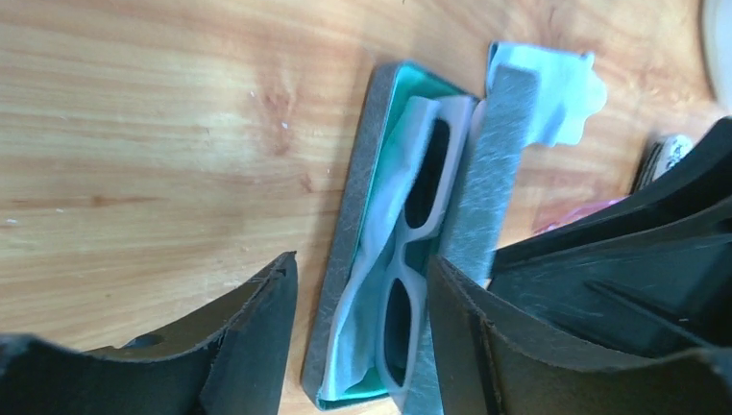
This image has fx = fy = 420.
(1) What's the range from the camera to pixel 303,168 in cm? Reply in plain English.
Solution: Measured from the camera, pixel 303,168 is 17.4 cm away.
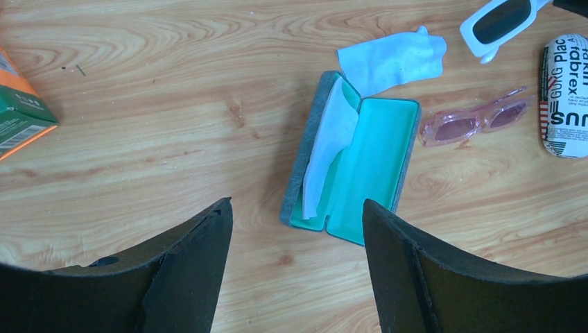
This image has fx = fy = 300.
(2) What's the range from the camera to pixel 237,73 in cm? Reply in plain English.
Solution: Measured from the camera, pixel 237,73 is 33.3 cm away.
